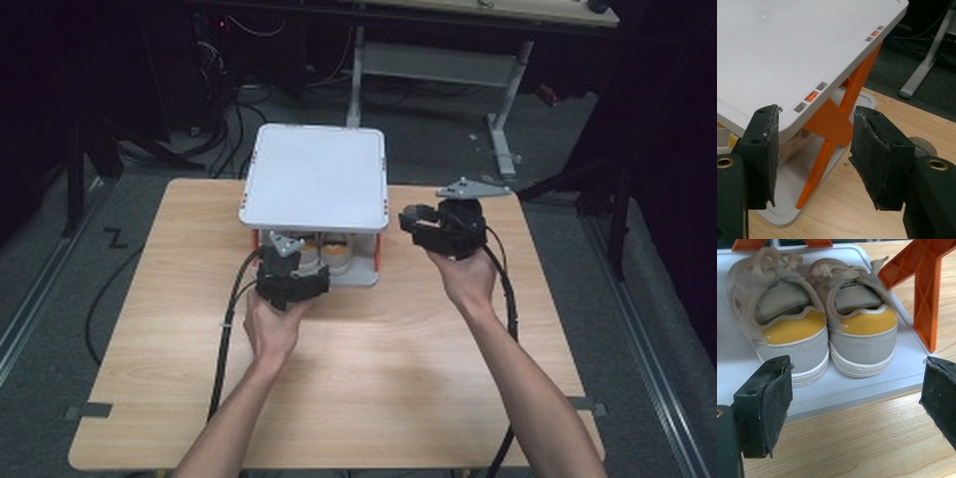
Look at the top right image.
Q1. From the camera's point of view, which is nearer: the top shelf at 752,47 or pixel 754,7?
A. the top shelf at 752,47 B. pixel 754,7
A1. A

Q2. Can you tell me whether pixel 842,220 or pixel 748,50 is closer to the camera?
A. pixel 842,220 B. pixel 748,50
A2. B

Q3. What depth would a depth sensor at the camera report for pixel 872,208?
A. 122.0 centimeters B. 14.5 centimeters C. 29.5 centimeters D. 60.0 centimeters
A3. C

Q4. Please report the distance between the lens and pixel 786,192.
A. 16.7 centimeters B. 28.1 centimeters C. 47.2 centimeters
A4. B

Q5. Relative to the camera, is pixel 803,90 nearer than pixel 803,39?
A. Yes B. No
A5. A

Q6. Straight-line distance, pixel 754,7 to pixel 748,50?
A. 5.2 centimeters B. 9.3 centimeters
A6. B

